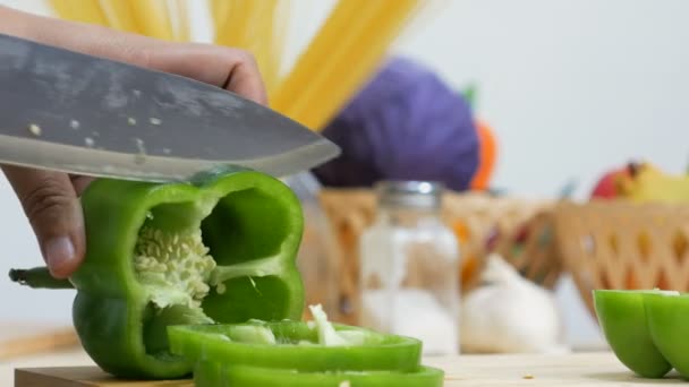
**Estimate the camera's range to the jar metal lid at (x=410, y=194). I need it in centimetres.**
Depth: 109.5 centimetres.

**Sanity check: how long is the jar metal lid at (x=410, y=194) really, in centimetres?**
3.8 centimetres.

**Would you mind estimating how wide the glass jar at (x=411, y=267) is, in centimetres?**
Around 5.8 centimetres across.

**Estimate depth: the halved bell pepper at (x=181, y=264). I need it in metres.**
I'd estimate 0.785 metres.

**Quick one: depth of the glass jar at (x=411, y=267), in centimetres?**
Somewhere near 115.0 centimetres.

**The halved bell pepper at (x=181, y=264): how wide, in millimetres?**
I'd say 80 millimetres.

